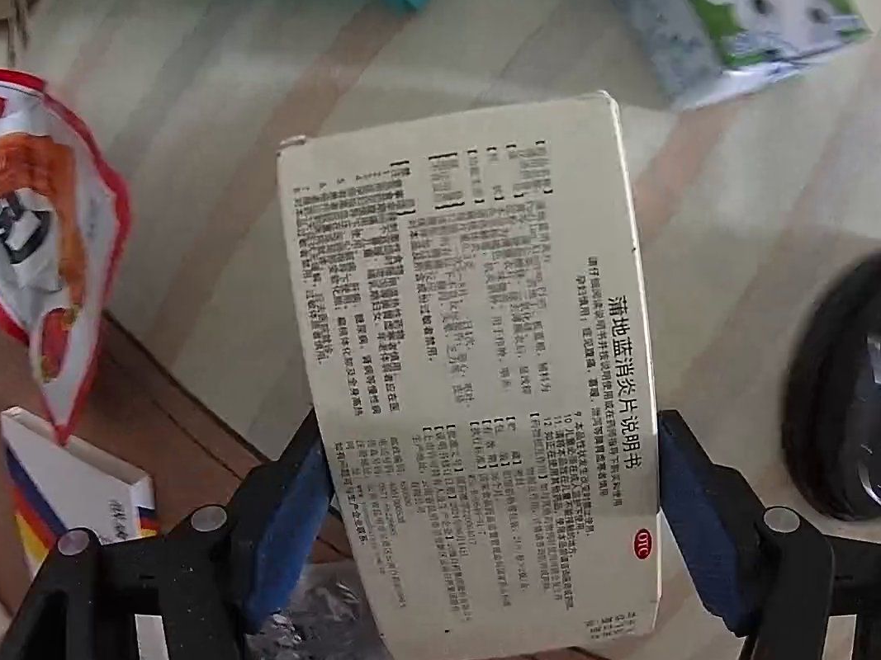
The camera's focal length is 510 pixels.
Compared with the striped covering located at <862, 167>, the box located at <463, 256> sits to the left in the photo.
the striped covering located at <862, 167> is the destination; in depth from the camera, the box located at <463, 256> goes farther
